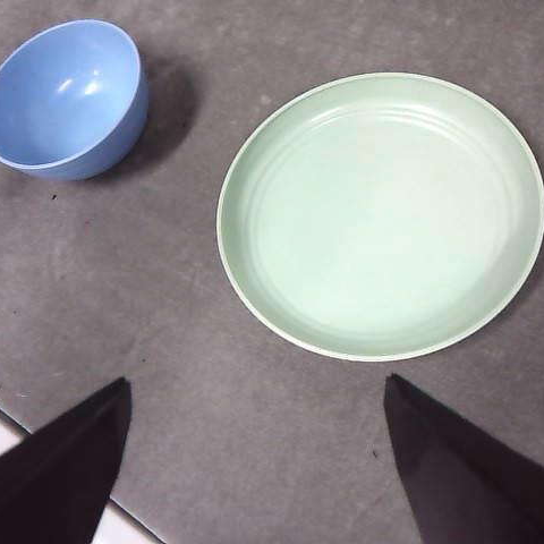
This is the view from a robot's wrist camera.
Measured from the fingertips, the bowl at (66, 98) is 0.411 meters away.
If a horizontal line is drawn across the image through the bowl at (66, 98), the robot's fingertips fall below it.
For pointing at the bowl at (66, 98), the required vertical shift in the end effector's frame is up.
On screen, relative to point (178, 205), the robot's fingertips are lower.
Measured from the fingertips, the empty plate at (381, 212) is 0.248 meters away.
